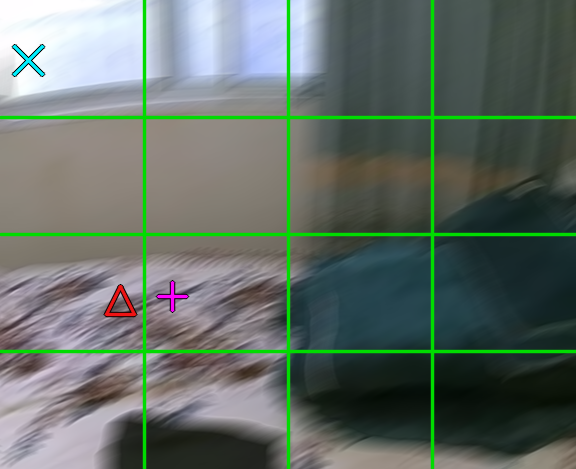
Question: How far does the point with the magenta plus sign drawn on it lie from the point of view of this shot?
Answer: Approximately 1.50 metres

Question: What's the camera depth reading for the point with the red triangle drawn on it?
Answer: Approximately 1.49 metres

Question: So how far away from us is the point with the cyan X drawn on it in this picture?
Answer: Approximately 1.85 metres

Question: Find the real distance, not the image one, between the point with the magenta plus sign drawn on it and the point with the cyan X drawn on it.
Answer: Approximately 1.27 metres

